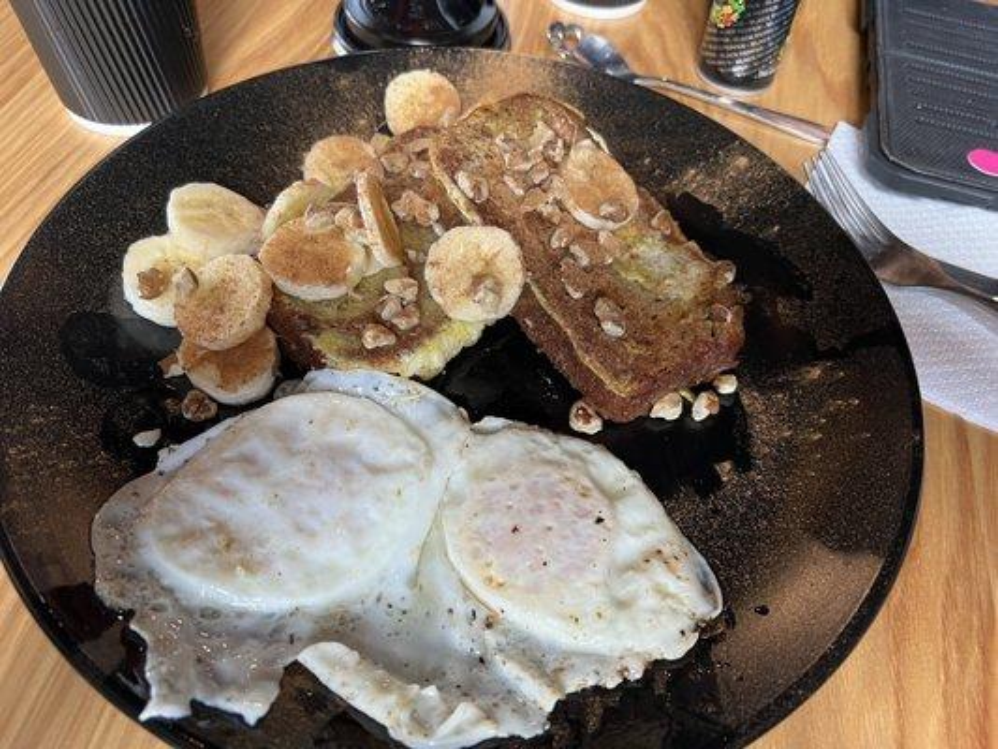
the fried egg depth value	340 millimeters
the french toast slice located at (588, 274) depth (from camera)	398 millimeters
range to the spoon handle	487 millimeters
distance from camera to the sliced banana located at (313, 259)	382 millimeters
further back: point (242, 332) or the metal spoon	the metal spoon
depth at point (734, 225)	427 millimeters
point (802, 234) distance from lens	422 millimeters
